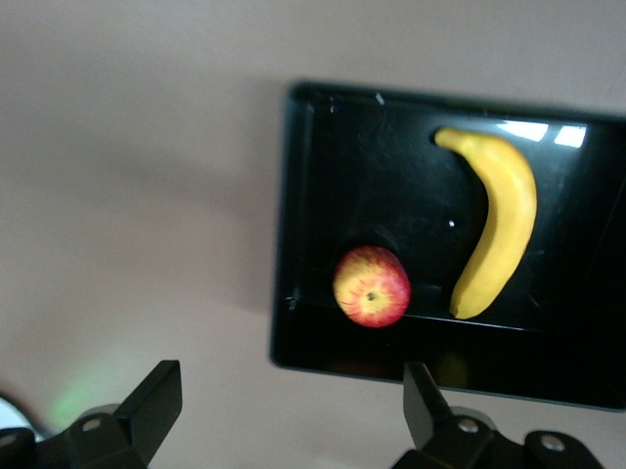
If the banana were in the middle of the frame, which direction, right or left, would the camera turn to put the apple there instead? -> left
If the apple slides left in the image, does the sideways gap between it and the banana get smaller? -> no
